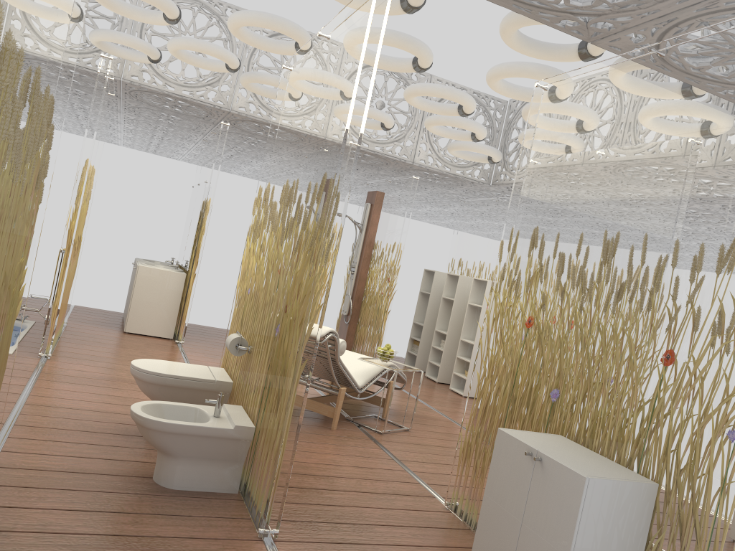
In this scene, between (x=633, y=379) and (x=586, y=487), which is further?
(x=633, y=379)

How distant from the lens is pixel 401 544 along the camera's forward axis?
3173mm

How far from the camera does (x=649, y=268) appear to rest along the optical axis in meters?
2.72

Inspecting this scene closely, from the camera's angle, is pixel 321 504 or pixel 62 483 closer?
pixel 62 483

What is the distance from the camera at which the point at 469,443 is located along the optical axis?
12.2 feet

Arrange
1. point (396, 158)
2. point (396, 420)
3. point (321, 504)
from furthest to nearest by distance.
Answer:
point (396, 158) > point (396, 420) > point (321, 504)

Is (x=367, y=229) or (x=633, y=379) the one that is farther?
(x=367, y=229)

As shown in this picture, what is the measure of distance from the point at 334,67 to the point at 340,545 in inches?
92.4

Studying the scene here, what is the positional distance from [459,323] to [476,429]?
488cm

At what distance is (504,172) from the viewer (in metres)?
8.70

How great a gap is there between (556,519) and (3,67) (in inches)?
91.2

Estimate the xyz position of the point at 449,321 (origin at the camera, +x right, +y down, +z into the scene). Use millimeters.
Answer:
(1093, 616, 8463)

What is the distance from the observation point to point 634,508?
7.96 ft

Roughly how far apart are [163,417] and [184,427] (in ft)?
1.08

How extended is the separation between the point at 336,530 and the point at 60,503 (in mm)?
1287

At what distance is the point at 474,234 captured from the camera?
9.00 m

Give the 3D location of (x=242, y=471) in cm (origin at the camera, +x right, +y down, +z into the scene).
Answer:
(-67, 105, 340)

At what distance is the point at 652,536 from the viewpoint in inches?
96.6

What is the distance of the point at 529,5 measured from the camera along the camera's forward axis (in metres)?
3.24

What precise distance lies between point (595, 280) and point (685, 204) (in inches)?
21.8

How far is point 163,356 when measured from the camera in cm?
644

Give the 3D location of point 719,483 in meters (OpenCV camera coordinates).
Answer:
(1.24, 0.73, 2.24)

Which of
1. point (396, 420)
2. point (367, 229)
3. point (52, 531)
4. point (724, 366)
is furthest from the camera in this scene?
point (367, 229)
